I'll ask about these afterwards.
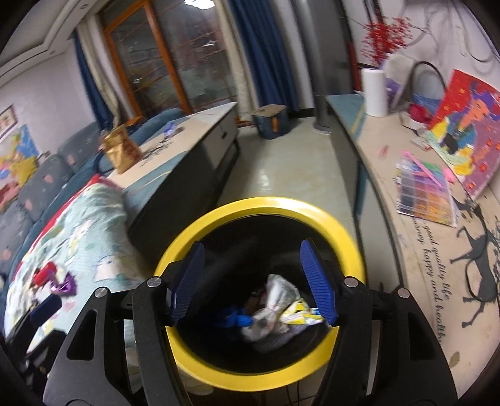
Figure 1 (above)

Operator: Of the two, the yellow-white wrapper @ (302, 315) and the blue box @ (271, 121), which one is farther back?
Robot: the blue box
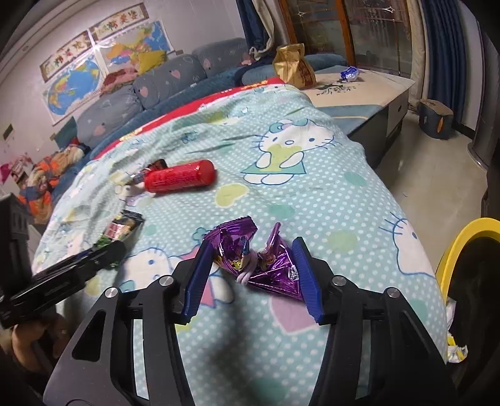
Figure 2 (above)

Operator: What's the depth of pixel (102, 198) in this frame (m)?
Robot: 0.26 m
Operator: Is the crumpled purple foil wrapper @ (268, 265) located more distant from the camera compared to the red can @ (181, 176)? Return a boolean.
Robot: false
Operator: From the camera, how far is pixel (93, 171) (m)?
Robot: 0.45 m
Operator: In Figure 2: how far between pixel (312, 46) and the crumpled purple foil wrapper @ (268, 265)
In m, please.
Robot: 2.81 m
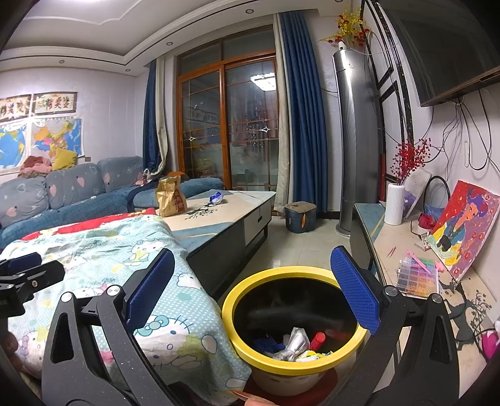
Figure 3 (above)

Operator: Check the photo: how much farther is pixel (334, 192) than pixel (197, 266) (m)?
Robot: 1.25 m
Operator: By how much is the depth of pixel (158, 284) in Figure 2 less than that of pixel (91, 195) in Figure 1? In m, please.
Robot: 0.32 m
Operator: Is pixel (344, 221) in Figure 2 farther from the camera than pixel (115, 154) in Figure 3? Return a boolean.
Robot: false
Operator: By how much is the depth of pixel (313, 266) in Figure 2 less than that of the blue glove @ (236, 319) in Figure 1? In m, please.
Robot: 0.20 m
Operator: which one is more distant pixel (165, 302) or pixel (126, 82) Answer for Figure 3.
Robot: pixel (126, 82)
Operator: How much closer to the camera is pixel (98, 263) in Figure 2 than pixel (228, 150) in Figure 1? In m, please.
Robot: 1.20 m
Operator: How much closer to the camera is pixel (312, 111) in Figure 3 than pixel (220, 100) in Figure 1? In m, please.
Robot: 0.34 m
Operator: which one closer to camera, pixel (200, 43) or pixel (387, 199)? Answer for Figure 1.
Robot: pixel (387, 199)
